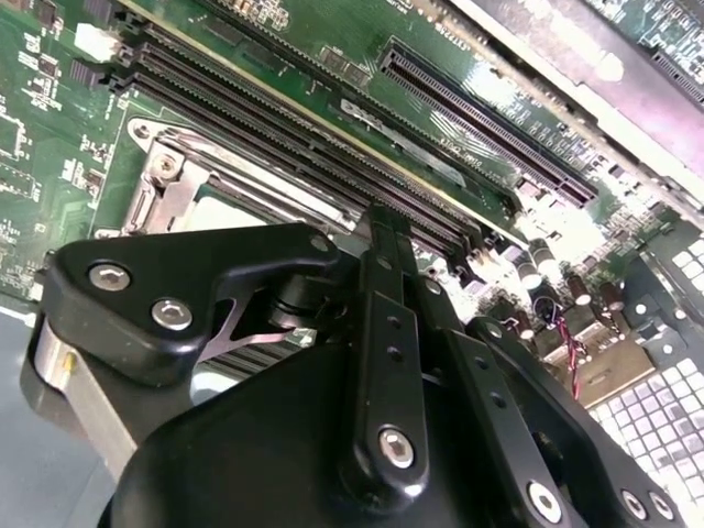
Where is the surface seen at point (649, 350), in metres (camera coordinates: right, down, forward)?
(0.123, 0.036, 0.177)

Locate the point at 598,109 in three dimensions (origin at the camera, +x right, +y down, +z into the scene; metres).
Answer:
(0.043, -0.026, 0.075)

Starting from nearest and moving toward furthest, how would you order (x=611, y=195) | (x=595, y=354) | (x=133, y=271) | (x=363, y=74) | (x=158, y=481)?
(x=158, y=481) → (x=133, y=271) → (x=363, y=74) → (x=611, y=195) → (x=595, y=354)

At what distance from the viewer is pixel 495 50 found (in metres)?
0.070

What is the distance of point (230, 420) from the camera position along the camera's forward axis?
62 mm

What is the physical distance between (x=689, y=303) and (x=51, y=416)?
19.2 centimetres

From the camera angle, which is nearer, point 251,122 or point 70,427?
point 70,427

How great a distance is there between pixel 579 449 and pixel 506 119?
0.105 metres

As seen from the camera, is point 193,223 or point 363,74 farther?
point 193,223

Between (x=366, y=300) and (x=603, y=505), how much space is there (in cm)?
5.6

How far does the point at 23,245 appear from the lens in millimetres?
189

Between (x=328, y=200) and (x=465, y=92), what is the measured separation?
62 millimetres

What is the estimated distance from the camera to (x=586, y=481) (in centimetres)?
8.1

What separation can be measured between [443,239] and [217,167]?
9.2 cm

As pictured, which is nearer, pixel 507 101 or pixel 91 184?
pixel 507 101

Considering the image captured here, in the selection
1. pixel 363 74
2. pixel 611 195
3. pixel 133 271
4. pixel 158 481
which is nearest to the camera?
pixel 158 481

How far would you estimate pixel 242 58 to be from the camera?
0.113 metres

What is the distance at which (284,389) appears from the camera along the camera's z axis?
7.1 centimetres

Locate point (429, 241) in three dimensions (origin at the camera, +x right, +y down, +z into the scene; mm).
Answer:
(32, -8, 175)

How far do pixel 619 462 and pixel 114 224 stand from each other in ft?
0.609

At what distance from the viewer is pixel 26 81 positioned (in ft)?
0.473

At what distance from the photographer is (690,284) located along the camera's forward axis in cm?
15.5

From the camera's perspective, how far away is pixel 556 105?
0.240 feet
